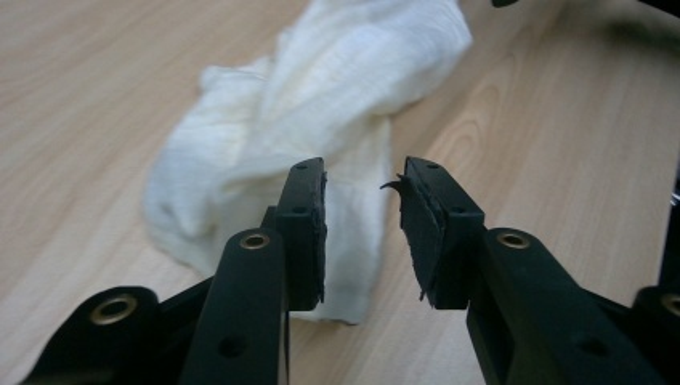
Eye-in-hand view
If you measured straight from pixel column 100, row 220 to pixel column 600, row 36 with a ruler, what would you get? Give it in inches. Answer in JSON. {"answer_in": 14.1}
Next, the distance between pixel column 281, row 347 and pixel column 586, row 158. Give it in inches. Answer in JSON. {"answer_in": 8.9}
Pixel column 185, row 276 from pixel column 424, row 132, distance? Give it in inches. Answer in JSON. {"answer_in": 5.8}
checking depth order, pixel column 586, row 158 or pixel column 600, row 36 nearer the camera? Answer in JSON. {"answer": "pixel column 586, row 158"}
Say the depth of pixel column 281, row 347. Give it in inches. Answer in JSON. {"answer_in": 2.0}
From the camera's viewpoint, is pixel column 424, row 132 closer in than pixel column 411, row 275? Answer in JSON. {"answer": false}
